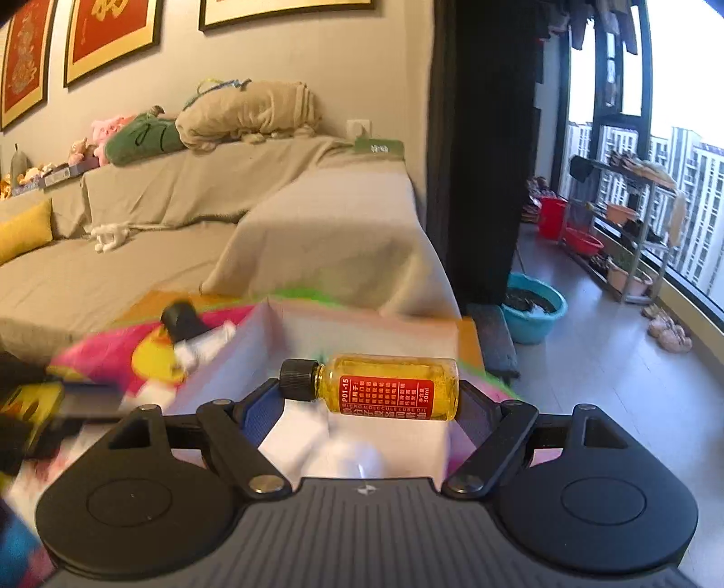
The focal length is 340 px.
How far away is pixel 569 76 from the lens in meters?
2.188

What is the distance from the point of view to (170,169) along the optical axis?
96.1 cm

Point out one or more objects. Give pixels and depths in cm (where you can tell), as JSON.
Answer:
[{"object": "beige cover", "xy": [204, 212], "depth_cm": 101.6}, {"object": "open cardboard box", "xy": [362, 321], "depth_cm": 33.3}, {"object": "teal basin", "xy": [536, 312]}, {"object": "shelf rack", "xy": [633, 217], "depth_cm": 155.5}]

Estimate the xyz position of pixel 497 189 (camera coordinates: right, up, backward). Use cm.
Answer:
(36.4, 32.6, -84.8)

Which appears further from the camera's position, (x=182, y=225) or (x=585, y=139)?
(x=585, y=139)

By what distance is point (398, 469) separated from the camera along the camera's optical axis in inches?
9.54

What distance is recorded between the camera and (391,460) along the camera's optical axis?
9.90 inches

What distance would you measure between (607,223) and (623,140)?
84.5 cm

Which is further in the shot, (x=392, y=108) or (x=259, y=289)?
(x=392, y=108)

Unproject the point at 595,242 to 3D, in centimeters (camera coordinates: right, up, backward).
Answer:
(173.4, 49.0, -210.6)

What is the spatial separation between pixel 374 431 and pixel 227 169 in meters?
0.988

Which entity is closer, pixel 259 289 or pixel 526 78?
pixel 259 289

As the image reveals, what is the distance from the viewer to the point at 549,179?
3.015 m

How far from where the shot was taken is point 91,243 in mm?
919

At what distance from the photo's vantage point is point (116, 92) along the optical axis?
3.192ft

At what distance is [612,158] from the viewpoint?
155.9cm

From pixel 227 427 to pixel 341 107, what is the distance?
1.229 m

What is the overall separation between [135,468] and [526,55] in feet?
3.441
